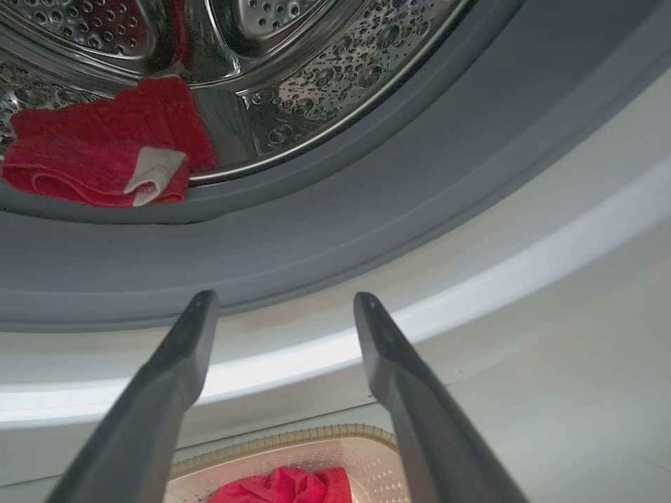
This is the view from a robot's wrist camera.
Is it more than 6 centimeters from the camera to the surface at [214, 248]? yep
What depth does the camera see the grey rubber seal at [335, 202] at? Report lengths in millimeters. 138 millimeters
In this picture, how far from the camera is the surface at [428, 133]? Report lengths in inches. 5.2 inches
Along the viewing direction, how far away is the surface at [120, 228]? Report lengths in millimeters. 131 millimeters
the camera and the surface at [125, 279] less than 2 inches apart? nope
